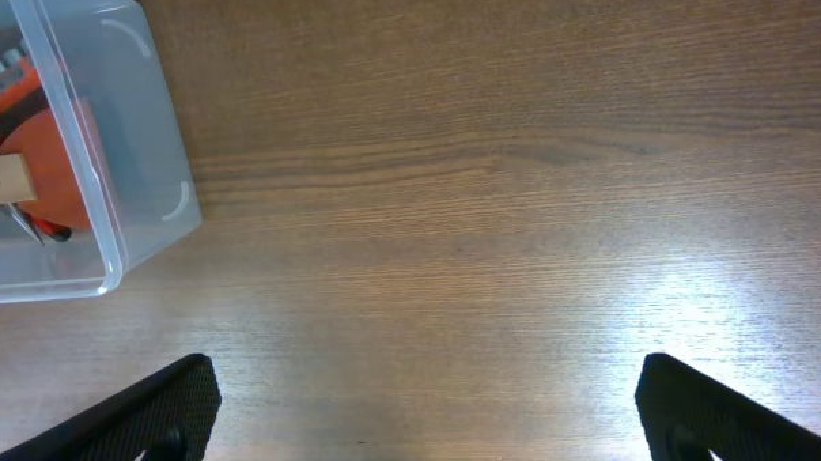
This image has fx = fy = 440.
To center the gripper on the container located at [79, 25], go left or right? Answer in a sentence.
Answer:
With the gripper as reference, the container located at [79, 25] sits to the left.
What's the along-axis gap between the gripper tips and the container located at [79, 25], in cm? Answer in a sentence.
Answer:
Along the tool axis, the container located at [79, 25] sits beyond the tool tip by 19.3 centimeters.
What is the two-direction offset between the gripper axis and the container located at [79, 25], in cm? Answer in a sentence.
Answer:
Aligning the claw with the container located at [79, 25] in gripper coordinates takes 19.3 centimeters to the left and 6.6 centimeters up.
